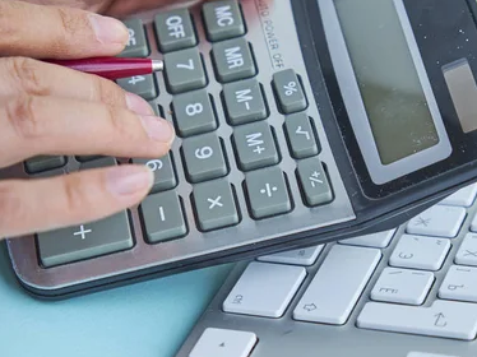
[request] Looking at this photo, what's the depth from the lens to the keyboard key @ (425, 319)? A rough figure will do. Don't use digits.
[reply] thirty-eight centimetres
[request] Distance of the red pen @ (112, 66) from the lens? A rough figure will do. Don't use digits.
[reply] forty-three centimetres
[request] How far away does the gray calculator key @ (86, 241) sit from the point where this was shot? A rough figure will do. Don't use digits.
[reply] forty centimetres
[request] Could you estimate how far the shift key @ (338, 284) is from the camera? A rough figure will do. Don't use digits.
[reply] forty centimetres
